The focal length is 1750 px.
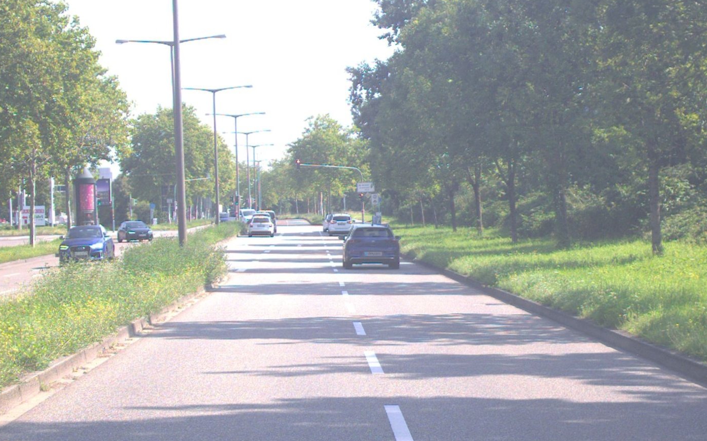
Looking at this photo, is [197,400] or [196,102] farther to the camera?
[196,102]

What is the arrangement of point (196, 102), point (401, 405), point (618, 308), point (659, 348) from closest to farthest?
point (401, 405) < point (659, 348) < point (618, 308) < point (196, 102)

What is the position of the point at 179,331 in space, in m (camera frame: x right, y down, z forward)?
(-2.35, 1.49, 23.51)

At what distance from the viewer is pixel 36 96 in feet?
227

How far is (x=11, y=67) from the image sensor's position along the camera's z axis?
65441 millimetres

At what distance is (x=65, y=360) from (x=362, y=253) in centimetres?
3852

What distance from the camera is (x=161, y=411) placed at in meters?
13.8

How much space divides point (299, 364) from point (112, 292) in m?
6.54

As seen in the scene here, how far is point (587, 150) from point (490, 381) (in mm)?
39014

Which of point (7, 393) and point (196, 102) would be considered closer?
point (7, 393)

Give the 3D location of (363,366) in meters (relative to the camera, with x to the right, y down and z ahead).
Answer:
(0.10, 1.50, 18.01)

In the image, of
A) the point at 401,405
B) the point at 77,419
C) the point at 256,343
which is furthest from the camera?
the point at 256,343

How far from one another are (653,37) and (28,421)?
546 inches

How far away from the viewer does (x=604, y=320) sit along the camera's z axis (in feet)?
78.2

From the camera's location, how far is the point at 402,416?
13.4 meters

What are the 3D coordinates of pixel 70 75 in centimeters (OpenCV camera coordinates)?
(-1104, -563, 6796)

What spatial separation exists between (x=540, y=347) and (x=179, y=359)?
179 inches

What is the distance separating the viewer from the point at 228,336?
74.0 feet

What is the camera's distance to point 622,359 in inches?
756

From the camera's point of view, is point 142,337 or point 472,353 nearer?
point 472,353

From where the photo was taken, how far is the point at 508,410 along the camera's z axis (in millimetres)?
13921

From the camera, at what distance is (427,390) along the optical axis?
610 inches

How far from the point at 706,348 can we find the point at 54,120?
2546 inches
